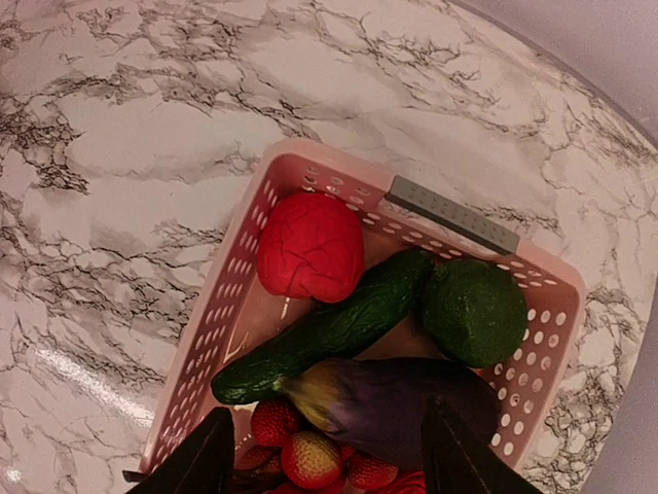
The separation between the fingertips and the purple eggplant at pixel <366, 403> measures 8.3 cm.
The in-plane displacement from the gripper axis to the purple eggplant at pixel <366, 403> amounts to 2.3 cm right and 5.9 cm down.
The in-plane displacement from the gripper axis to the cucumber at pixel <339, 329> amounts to 1.1 cm right and 4.8 cm down.
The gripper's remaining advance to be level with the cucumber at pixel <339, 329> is 10.2 cm.
